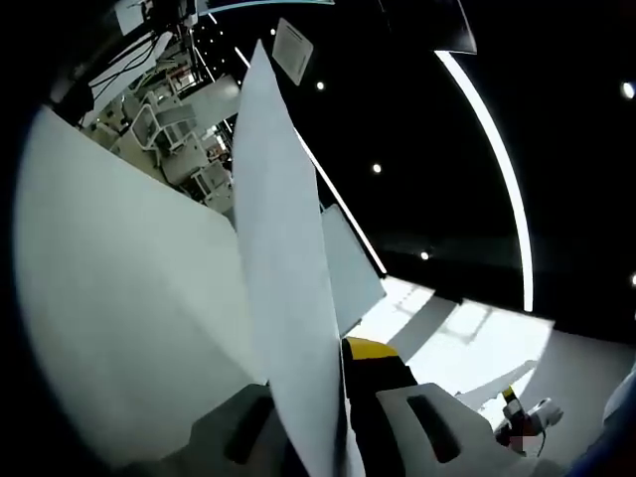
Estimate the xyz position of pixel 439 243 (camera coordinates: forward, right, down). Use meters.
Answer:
(3.059, 1.624, 0.075)

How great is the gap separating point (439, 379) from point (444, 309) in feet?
4.322

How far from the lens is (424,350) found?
264.6 centimetres

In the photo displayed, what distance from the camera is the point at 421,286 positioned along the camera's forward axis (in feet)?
13.333

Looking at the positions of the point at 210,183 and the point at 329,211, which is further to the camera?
the point at 210,183

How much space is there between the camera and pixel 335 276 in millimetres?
1471

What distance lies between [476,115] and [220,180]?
141.25 inches

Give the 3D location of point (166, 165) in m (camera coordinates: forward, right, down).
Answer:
(2.336, -2.711, -1.168)

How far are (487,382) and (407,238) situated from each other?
2767 millimetres

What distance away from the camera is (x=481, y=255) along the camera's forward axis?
2447 mm

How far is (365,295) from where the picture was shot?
63.80 inches

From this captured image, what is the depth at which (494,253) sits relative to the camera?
2226mm

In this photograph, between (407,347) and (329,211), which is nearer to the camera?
(329,211)

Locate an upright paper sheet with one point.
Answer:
(282, 288)

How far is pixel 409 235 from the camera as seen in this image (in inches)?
140.30

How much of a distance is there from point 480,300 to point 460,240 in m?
1.148

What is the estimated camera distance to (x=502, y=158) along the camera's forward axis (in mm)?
1215
